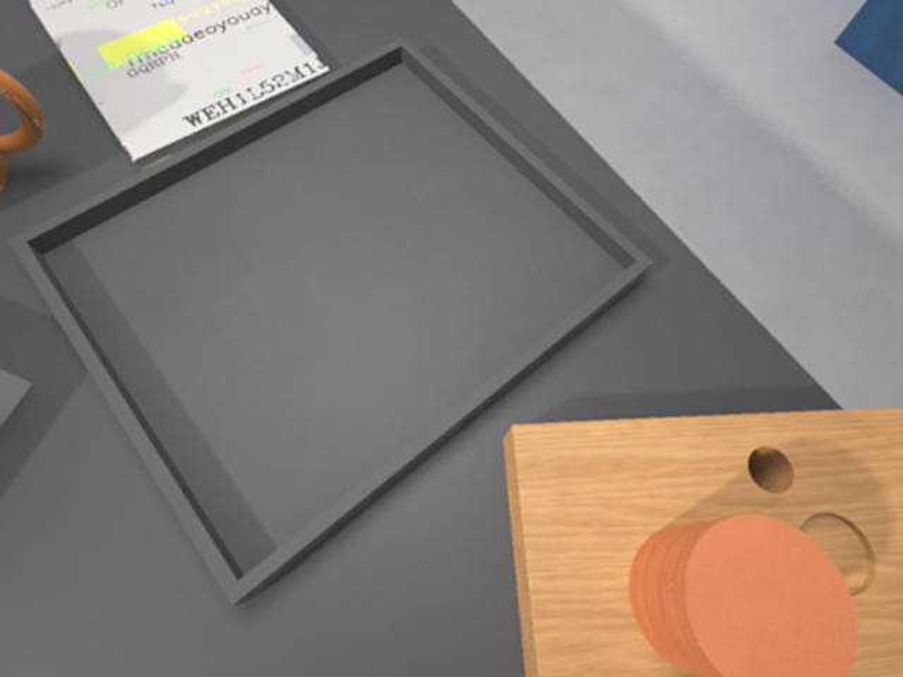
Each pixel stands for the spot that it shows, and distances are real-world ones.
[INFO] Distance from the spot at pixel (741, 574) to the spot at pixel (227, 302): 25.9 cm
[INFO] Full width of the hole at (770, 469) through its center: 2.0 cm
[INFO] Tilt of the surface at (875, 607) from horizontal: 0 deg
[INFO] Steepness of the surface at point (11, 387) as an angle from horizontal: 90 deg
